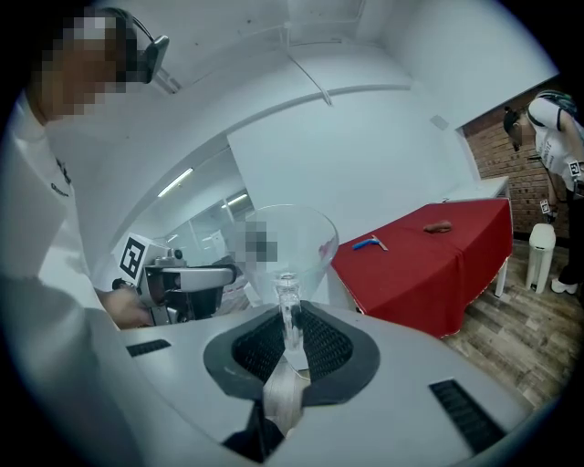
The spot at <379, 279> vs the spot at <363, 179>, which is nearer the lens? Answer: The spot at <379, 279>.
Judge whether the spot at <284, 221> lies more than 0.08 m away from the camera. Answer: Yes.
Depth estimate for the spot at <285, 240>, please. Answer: 0.138 m.
